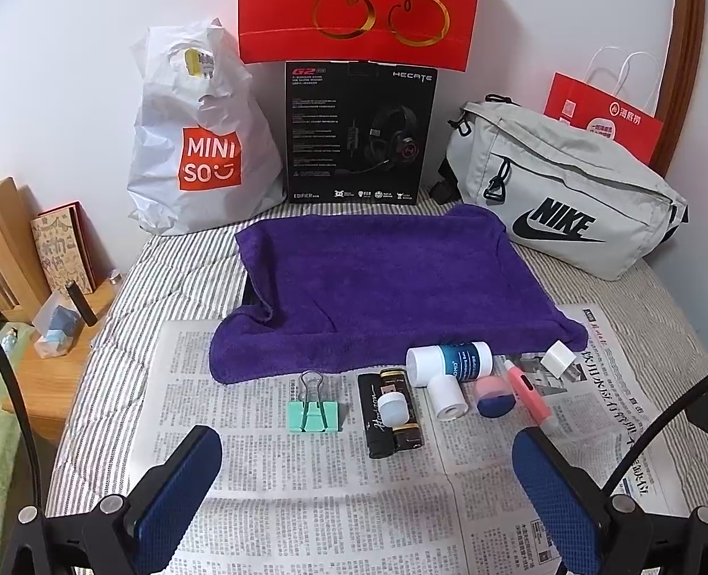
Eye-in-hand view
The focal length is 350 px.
Looking at the printed newspaper sheet at 315,530 and the purple terry towel at 389,287, what sits nearer the lens is the printed newspaper sheet.
Relative to the camera, the spot at pixel 390,554 sits at a depth of 19 cm.
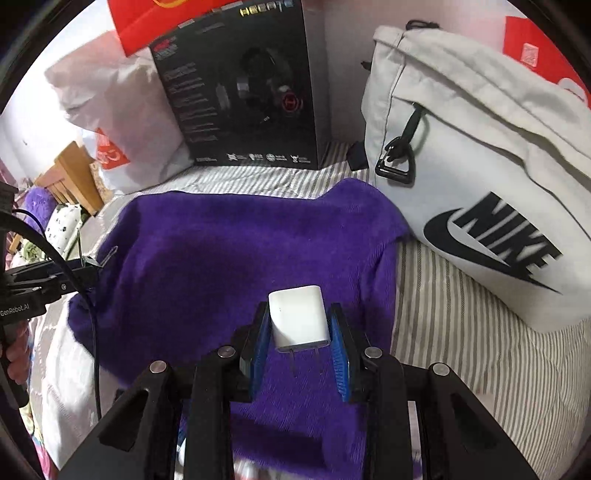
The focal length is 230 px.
Looking at the spot at pixel 126,286 and the white charger at 298,318, what sits nearer the lens is the white charger at 298,318.
Relative to the camera, the spot at pixel 297,263 sits at a depth of 21 cm.
